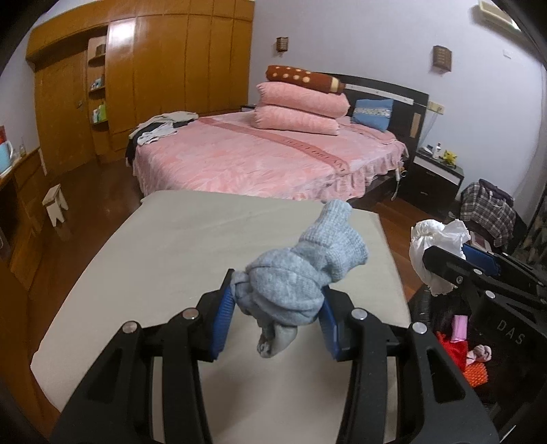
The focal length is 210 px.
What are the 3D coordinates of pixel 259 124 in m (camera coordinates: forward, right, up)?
(1.331, -0.106, 0.687)

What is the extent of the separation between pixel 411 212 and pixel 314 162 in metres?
1.158

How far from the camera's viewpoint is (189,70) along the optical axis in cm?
227.9

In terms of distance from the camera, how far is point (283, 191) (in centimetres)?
70.9

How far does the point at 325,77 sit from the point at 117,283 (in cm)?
151.9

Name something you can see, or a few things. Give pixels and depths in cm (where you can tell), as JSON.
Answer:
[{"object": "black trash bin", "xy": [455, 345]}, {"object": "beige table", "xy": [191, 246], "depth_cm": 35.8}, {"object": "balled-up grey sock", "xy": [294, 280], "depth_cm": 8.5}, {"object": "tissue wad", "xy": [422, 238], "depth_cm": 13.5}]

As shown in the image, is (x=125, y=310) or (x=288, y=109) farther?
(x=288, y=109)

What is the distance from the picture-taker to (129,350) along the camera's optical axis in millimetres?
48

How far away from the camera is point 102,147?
207.8 cm

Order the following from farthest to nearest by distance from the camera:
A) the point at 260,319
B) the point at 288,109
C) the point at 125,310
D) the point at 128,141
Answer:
the point at 128,141
the point at 288,109
the point at 125,310
the point at 260,319

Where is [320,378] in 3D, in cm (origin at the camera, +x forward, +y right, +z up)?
(19.3, 5.3, -18.0)

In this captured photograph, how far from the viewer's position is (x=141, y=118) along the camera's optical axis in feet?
7.253

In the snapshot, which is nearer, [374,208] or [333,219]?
[333,219]

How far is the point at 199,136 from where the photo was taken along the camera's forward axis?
114.5cm

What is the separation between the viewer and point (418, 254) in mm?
133

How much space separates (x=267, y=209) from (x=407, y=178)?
165.8 cm

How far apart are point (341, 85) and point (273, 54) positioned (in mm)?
2146

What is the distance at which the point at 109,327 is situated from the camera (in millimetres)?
205
